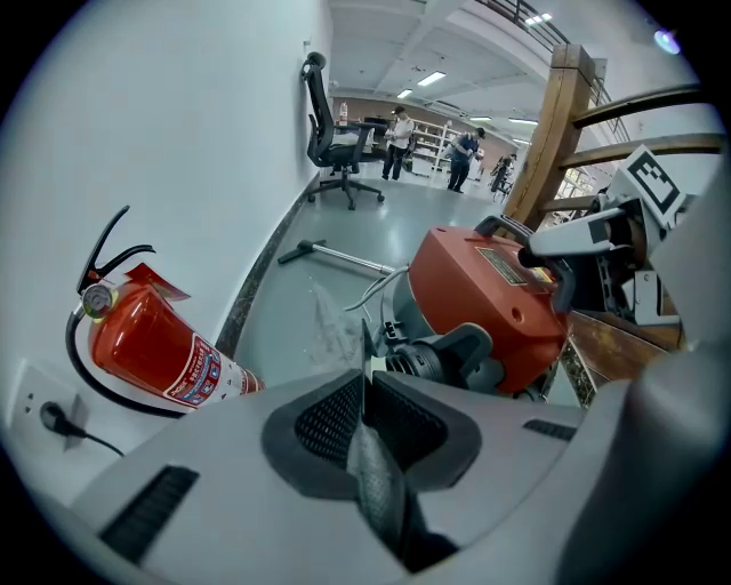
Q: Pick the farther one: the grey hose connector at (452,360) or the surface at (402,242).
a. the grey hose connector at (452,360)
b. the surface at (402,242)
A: b
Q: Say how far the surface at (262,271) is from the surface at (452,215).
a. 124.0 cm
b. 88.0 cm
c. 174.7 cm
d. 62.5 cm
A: c
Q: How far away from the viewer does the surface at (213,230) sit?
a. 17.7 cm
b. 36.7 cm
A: b
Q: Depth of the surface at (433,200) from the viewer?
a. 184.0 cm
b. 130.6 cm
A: a
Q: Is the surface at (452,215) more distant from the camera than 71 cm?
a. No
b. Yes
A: b
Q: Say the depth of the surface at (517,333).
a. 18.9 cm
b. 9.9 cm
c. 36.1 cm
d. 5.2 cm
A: b
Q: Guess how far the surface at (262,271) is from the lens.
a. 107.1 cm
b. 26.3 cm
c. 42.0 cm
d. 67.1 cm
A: d
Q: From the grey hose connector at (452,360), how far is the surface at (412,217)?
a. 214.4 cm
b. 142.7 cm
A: b
